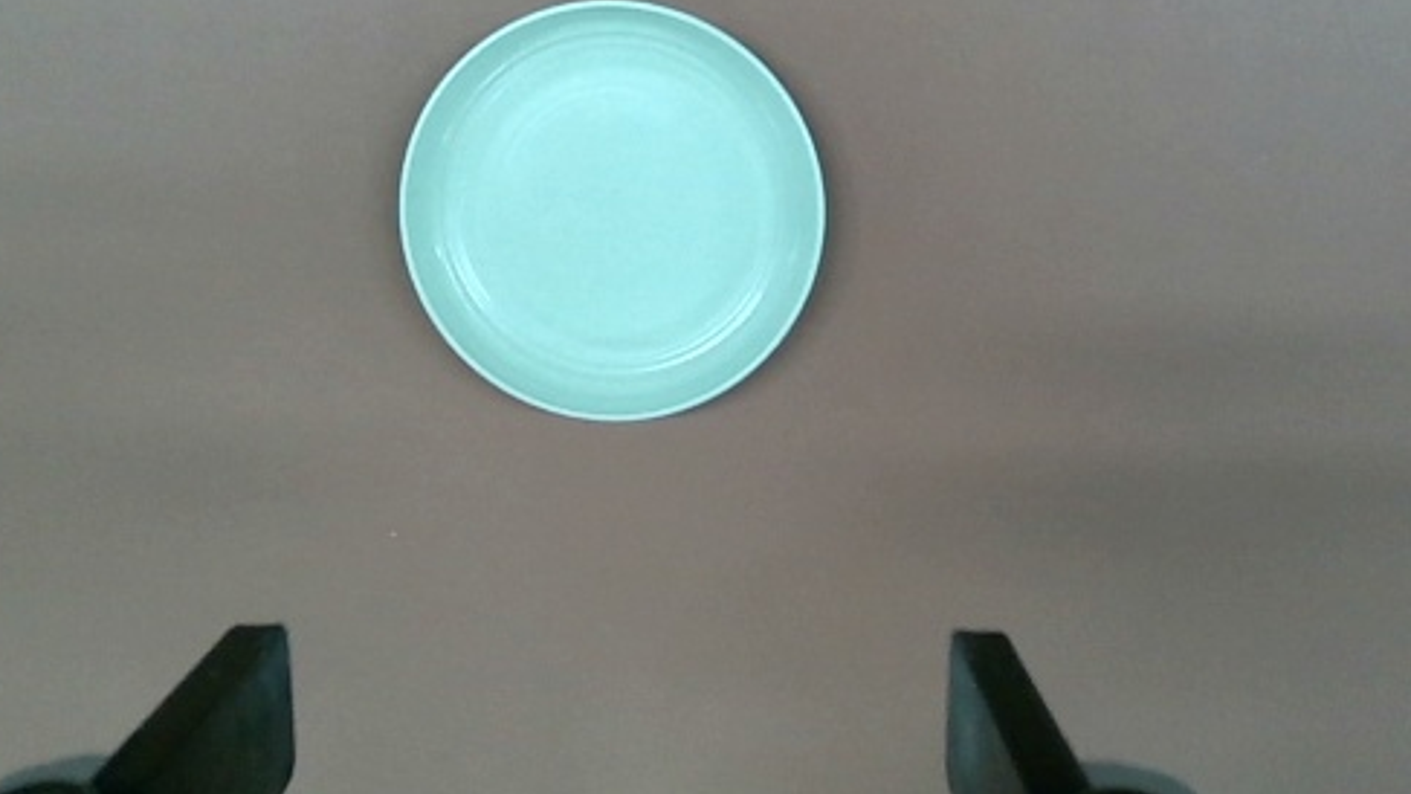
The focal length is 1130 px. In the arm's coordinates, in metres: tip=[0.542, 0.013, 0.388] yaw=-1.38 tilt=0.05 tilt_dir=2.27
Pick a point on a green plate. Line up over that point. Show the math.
Green plate: pixel (612, 172)
Spot straight below the gripper: (706, 262)
Gap right in the image ~ -0.043 m
Gap up in the image ~ 0.044 m
Image right, in the arm's axes = (cos(yaw), sin(yaw)) = (cos(-1.38), sin(-1.38)) = (0.190, -0.982)
Image up, in the arm's axes = (-sin(yaw), cos(yaw)) = (0.982, 0.190)
Move = gap right * image right + gap up * image up = -0.043 * (0.190, -0.982) + 0.044 * (0.982, 0.190) = (0.035, 0.051) m
Target = tip + move = (0.542, 0.013) + (0.035, 0.051) = (0.577, 0.064) m
Distance to move = sqrt(0.035**2 + 0.051**2) = 0.062 m
Lined up before moving (within 0.02 m)? 0.062 >= 0.02, so no
